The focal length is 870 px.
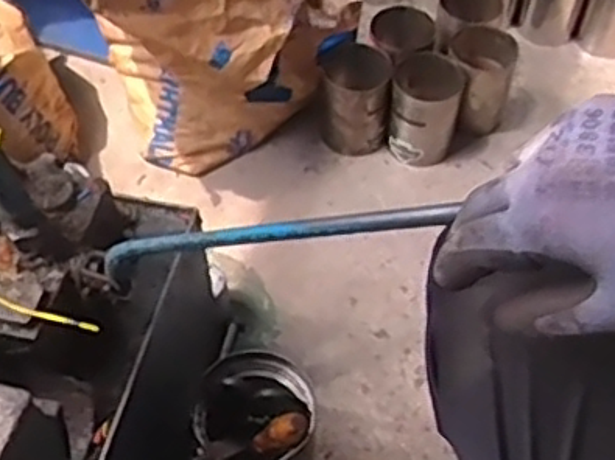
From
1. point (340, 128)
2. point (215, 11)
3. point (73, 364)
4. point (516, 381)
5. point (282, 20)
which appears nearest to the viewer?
point (516, 381)

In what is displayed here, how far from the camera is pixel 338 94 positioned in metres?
1.137

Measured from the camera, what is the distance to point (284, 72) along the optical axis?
114.9cm

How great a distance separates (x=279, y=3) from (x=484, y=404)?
0.679m

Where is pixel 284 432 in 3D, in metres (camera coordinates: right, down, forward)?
(-0.022, 0.189, 0.809)

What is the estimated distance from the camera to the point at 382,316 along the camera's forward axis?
1064 millimetres

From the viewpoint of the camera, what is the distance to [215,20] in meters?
0.981

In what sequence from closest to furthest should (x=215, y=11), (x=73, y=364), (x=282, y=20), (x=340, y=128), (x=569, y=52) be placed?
(x=73, y=364), (x=215, y=11), (x=282, y=20), (x=340, y=128), (x=569, y=52)

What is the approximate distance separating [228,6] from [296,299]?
1.190ft

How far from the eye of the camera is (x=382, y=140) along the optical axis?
1198 millimetres

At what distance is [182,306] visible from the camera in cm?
100.8

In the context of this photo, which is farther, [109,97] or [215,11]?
[109,97]

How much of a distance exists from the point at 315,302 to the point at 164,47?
364mm

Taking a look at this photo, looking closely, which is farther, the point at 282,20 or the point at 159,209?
the point at 282,20

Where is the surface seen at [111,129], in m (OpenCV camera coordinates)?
(-0.280, -0.143, 1.238)

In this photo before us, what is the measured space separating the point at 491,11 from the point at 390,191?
12.26 inches

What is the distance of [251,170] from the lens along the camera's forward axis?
123.6 cm

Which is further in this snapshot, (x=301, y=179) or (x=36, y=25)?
(x=36, y=25)

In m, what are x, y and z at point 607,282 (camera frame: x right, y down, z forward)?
(0.125, 0.022, 0.364)

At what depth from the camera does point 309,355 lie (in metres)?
1.041

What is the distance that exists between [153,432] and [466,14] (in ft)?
2.439

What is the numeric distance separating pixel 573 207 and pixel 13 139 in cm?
87.5

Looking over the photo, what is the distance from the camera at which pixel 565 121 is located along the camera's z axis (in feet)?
1.278
